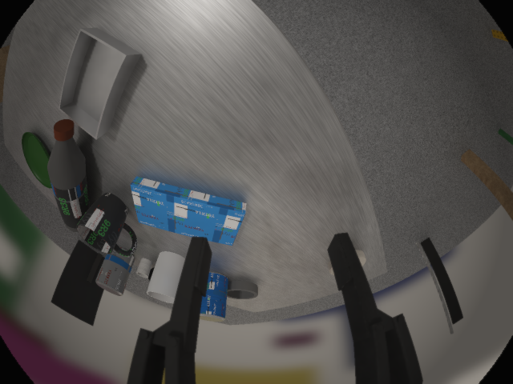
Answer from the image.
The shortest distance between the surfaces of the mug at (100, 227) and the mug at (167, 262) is 7.0 cm.
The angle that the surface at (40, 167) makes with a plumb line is 89 deg.
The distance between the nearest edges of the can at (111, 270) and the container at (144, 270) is 1.6 cm.
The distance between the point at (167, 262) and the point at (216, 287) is 12.1 cm.
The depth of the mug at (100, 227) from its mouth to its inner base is 6.9 cm.
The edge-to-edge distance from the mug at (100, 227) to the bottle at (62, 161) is 1.2 cm.
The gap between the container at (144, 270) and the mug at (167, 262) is 3.2 cm.
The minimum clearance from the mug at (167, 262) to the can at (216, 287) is 3.9 cm.
